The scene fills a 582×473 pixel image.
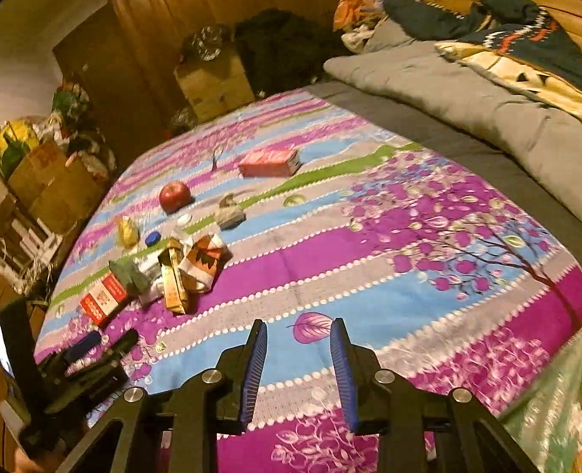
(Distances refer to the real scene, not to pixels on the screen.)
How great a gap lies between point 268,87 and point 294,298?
1.680 metres

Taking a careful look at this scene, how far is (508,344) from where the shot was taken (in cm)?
17.4

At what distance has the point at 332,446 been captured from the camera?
0.165 meters

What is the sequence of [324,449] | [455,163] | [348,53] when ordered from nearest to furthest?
[324,449], [455,163], [348,53]

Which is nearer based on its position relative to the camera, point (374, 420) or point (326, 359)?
point (374, 420)

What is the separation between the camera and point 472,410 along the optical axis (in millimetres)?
52

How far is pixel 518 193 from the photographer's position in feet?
1.014

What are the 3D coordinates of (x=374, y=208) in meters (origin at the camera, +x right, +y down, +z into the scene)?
(0.123, -0.043, 0.378)

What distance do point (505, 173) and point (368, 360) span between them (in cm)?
47.9

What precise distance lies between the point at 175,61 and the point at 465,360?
2354mm

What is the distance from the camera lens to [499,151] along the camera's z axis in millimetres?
402

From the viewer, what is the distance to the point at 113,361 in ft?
0.524

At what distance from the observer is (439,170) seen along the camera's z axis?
40.4cm

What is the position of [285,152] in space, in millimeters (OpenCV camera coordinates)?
(-13, -182, 550)

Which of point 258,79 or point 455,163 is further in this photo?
point 258,79

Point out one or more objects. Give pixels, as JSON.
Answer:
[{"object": "green bag", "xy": [577, 374]}]

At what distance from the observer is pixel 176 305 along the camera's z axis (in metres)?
0.311

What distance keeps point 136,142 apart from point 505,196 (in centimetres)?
279.5
